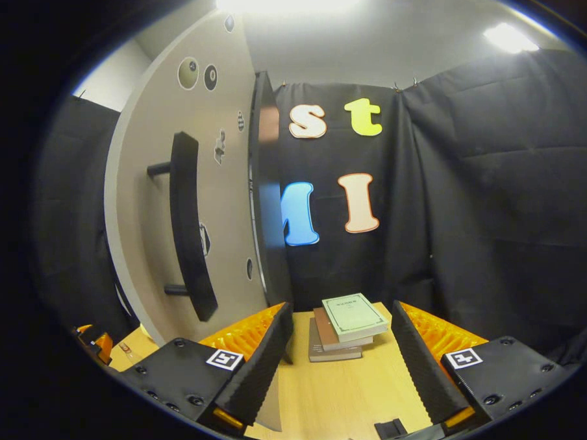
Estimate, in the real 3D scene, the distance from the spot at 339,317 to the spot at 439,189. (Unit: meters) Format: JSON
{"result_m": 0.702}
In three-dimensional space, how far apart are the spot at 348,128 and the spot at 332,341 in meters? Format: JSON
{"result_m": 0.989}
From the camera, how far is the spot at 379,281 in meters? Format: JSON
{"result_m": 0.890}
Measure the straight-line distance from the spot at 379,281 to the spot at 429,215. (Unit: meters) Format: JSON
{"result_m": 0.427}
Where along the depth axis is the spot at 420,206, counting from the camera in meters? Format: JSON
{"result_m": 0.802}
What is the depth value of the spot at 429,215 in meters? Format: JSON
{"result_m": 0.772}
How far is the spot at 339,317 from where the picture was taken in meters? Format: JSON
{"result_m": 0.580}
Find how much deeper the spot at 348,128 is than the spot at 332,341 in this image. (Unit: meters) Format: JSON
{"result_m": 0.376}
